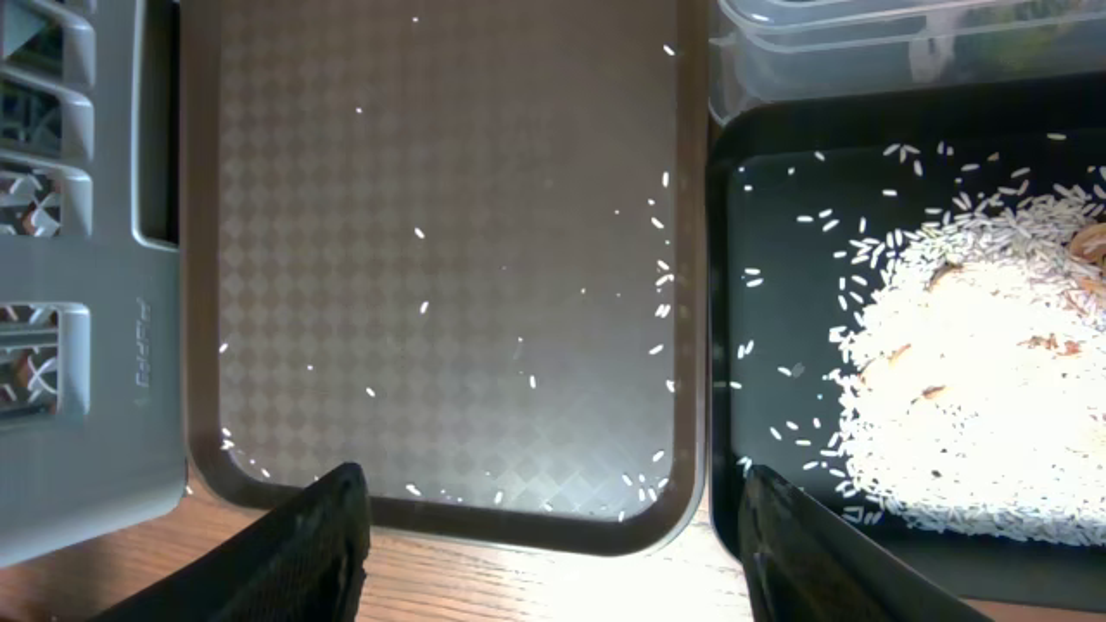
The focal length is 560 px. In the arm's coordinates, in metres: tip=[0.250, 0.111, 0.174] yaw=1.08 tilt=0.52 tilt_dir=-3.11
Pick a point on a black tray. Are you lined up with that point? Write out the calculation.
Black tray: at (992, 118)
Going straight down, the gripper lands at: (652, 387)
Offset right in the picture ≈ 0.138 m
Offset up in the picture ≈ 0.116 m
Picture right, in the arm's axes = (cos(yaw), sin(yaw)) = (cos(1.08), sin(1.08)) = (0.471, 0.882)
Picture up, in the arm's axes = (-sin(yaw), cos(yaw)) = (-0.882, 0.471)
Move = offset right × picture right + offset up × picture up = 0.138 × (0.471, 0.882) + 0.116 × (-0.882, 0.471) = (-0.037, 0.176) m
Goal = tip + move = (0.250, 0.111) + (-0.037, 0.176) = (0.213, 0.287) m
Distance to move = √((-0.037)² + 0.176²) = 0.180 m
Lined up (within 0.02 m)? 0.180 ≥ 0.02, so no
